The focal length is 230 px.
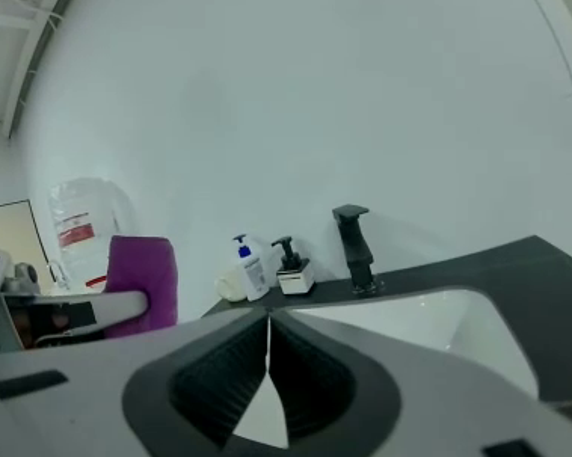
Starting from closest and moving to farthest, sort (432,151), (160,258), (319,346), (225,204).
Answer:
(319,346)
(160,258)
(432,151)
(225,204)

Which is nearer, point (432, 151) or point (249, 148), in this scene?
point (432, 151)

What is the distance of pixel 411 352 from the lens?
72 mm

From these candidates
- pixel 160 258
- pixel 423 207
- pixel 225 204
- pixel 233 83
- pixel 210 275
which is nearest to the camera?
pixel 160 258

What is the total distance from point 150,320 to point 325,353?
7.58 inches

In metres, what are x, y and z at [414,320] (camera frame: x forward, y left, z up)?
(0.423, -0.256, -0.188)

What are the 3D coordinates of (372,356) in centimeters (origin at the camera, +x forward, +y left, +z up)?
(7.1, -2.9, -4.3)

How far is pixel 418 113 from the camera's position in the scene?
1.312 feet

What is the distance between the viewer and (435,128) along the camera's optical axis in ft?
1.30

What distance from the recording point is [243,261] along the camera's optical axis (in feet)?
1.89

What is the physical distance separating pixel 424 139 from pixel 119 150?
100.1cm

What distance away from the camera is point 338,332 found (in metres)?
0.09

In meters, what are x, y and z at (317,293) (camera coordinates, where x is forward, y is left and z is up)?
(0.556, -0.078, -0.159)

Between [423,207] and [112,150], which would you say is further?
[112,150]

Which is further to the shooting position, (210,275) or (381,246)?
(210,275)

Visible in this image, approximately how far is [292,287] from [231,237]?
0.742ft

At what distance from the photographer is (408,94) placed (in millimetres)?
395

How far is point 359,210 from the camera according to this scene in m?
0.42

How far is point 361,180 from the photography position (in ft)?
1.61

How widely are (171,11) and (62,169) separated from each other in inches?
44.96

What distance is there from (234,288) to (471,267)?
1.841ft

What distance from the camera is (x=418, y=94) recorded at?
0.39 meters

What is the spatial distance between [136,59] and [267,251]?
833 mm
